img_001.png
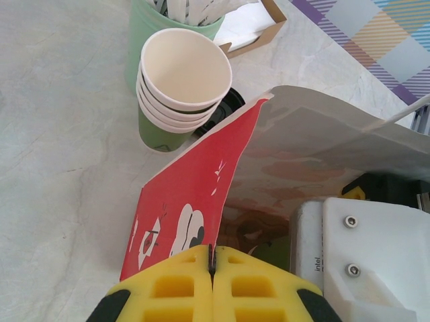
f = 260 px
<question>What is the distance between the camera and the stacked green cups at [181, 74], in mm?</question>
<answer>302 mm</answer>
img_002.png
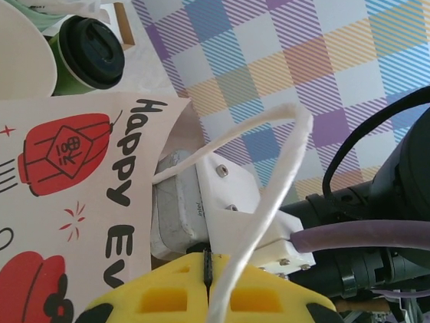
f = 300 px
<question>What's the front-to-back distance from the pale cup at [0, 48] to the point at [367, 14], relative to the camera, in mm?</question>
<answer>370 mm</answer>
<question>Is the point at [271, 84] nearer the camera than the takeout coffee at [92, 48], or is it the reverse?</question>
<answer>the takeout coffee at [92, 48]</answer>
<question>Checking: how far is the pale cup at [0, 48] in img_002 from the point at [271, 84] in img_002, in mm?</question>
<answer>592 mm</answer>
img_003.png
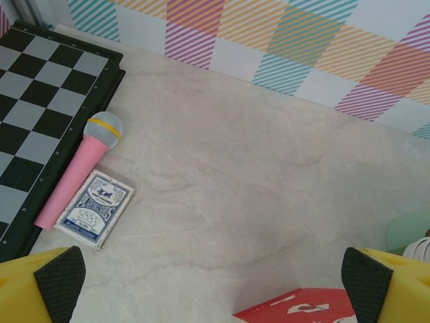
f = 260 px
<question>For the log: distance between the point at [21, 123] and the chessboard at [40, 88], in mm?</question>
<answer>64 mm</answer>
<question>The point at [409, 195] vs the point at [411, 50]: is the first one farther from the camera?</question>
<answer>yes</answer>
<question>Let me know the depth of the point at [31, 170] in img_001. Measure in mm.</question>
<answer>315 mm</answer>
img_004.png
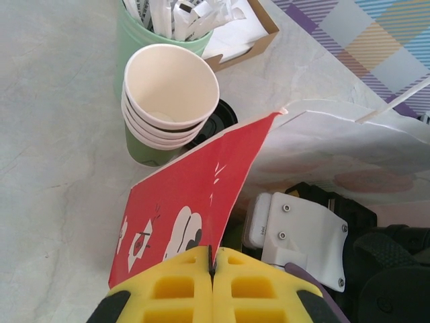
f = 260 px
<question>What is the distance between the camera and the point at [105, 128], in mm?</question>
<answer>367 mm</answer>
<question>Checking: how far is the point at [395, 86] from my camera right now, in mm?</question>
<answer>658 mm</answer>
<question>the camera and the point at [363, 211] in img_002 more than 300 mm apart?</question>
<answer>no</answer>
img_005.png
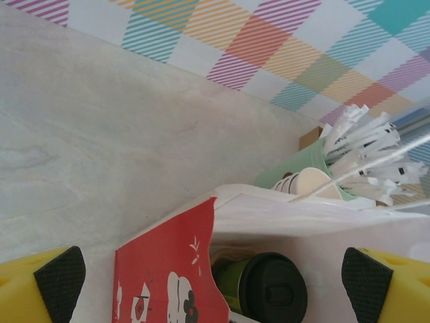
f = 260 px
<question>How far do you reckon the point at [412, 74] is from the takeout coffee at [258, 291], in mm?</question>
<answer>602 mm</answer>
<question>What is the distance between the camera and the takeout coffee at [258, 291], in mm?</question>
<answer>270 mm</answer>
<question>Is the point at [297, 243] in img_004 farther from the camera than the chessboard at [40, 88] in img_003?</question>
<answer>no</answer>
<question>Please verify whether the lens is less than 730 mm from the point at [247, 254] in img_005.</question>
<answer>yes</answer>
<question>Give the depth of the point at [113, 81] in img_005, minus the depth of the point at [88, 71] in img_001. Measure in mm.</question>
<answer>58 mm</answer>
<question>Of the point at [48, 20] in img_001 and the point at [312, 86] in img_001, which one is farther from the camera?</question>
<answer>the point at [312, 86] in img_001</answer>
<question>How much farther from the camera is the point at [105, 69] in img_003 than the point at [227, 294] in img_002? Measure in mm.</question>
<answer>354 mm</answer>
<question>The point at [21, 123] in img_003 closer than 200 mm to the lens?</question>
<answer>no</answer>
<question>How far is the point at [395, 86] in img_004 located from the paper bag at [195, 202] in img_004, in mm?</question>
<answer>746 mm</answer>
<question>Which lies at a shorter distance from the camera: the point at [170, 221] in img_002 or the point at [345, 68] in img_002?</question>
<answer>the point at [170, 221] in img_002</answer>
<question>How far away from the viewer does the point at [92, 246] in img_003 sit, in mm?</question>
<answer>332 mm</answer>
